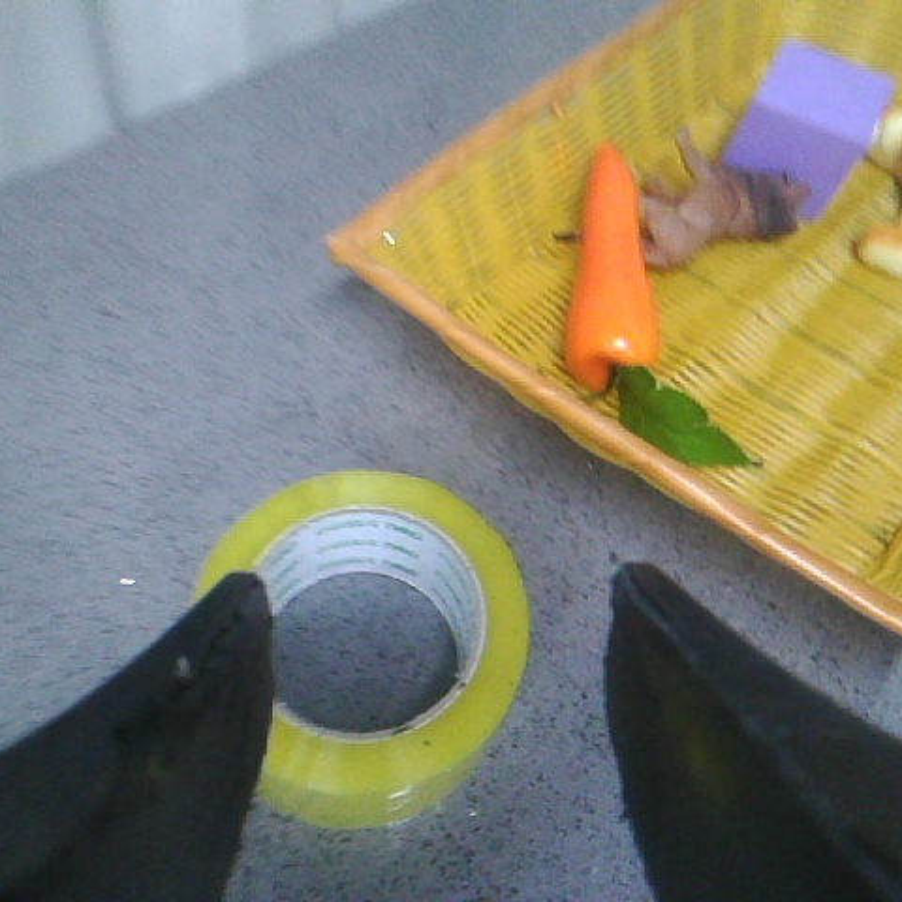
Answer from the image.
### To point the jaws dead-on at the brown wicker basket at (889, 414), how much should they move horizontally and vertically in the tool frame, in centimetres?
21.3 to the right; 7.9 down

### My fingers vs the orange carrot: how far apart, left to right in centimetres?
8.1 to the right

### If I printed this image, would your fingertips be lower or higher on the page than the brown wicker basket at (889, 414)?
lower

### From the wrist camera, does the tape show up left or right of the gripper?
left

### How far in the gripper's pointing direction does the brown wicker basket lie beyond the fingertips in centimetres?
30.3

